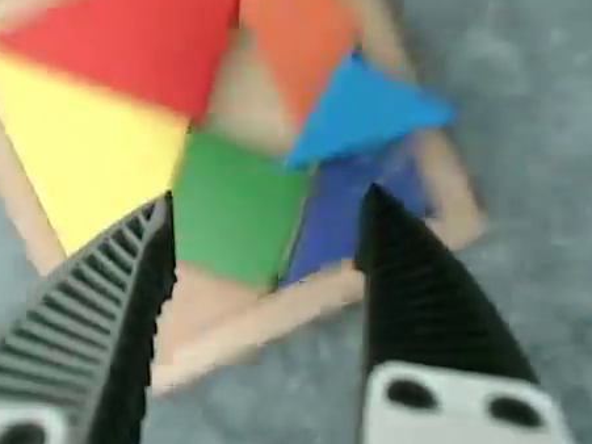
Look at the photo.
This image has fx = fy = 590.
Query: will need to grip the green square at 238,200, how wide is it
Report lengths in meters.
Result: 0.036 meters
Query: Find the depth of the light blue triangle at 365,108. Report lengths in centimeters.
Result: 14.9 centimeters
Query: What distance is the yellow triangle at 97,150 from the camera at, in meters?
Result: 0.168 meters
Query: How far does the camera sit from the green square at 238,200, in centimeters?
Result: 16.8 centimeters
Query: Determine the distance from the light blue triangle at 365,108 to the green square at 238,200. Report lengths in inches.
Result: 1.8 inches
